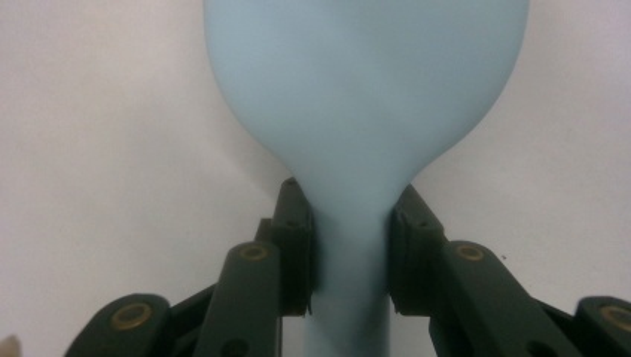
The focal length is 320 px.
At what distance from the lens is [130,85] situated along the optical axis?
13.8 cm

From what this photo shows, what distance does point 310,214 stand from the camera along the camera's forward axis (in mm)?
82

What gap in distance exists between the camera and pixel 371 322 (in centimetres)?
8.5

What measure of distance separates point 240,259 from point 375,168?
0.038 metres

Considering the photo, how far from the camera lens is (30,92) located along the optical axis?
13.9 cm

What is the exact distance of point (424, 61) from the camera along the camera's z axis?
0.073 metres

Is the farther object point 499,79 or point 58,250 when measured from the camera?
point 58,250

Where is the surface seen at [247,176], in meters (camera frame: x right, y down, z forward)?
(-0.029, -0.001, 0.139)

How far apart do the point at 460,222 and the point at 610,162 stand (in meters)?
0.069

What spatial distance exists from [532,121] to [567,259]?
0.061 m

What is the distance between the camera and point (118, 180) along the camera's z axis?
13.9 cm

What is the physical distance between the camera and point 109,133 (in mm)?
139

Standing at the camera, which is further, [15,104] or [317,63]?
[15,104]

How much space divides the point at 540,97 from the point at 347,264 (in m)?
0.117

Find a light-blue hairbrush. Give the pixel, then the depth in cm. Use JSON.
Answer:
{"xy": [363, 95], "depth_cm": 7.4}

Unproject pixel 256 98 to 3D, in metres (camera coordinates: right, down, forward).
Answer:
(-0.014, -0.019, 0.077)

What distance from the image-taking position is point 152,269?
14.0 cm
